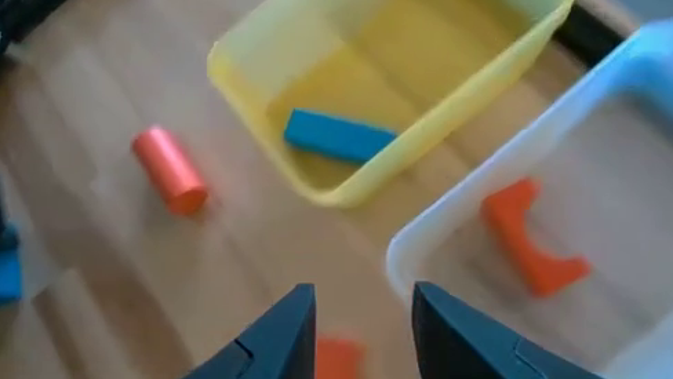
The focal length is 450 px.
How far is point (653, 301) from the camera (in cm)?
24.8
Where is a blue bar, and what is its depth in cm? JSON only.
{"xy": [338, 134], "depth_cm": 30.0}
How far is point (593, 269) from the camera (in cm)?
25.8
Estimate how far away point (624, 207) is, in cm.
26.2
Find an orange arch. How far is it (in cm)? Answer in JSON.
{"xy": [520, 237], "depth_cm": 25.7}
